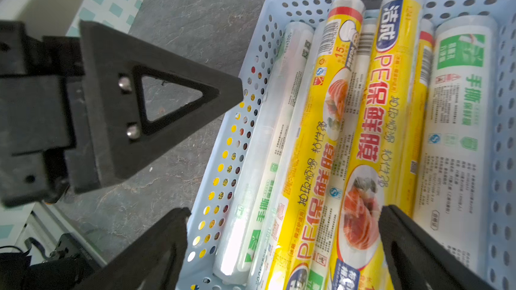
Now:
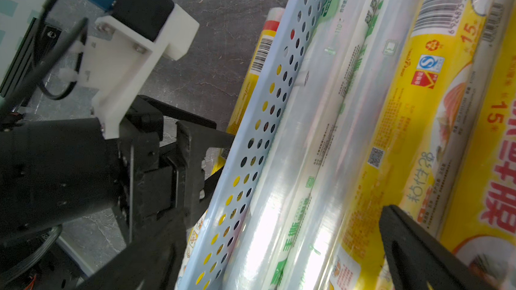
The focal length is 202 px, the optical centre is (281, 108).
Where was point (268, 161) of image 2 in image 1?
[245, 156]
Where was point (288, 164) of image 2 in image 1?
[257, 156]
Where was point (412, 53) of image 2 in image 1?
[315, 68]
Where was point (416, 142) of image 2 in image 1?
[316, 117]
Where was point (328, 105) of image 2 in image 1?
[281, 112]
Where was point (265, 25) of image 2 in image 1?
hidden
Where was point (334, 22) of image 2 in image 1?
[282, 59]
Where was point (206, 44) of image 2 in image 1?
hidden
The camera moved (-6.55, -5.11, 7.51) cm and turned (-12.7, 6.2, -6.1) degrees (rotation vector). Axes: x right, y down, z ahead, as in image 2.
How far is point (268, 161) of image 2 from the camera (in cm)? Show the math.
Same point in image 1: (245, 156)
Lens distortion: small
With the camera's turn undone = (245, 156) rotated by (12.7, -6.2, 6.1) degrees = (221, 106)
Disparity in y = 106 - 161 = -55 px
Pixels from centre = 106 - 108 = -2 px
Depth = (focal length × move down - pixels from centre × move ahead) / disparity = (202 × (-5.11) - (-2) × 7.51) / (-55) = (-1032.22 - (-15.02)) / (-55) = -1017.2 / (-55) = 18.5 cm
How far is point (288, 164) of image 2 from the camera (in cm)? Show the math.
Same point in image 1: (257, 156)
Lens distortion: small
With the camera's turn undone = (257, 156) rotated by (12.7, -6.2, 6.1) degrees = (233, 107)
Disparity in y = 107 - 164 = -57 px
Pixels from centre = 107 - 108 = -1 px
Depth = (focal length × move down - pixels from centre × move ahead) / disparity = (202 × (-5.11) - (-1) × 7.51) / (-57) = (-1032.22 - (-7.51)) / (-57) = -1024.71 / (-57) = 18.0 cm
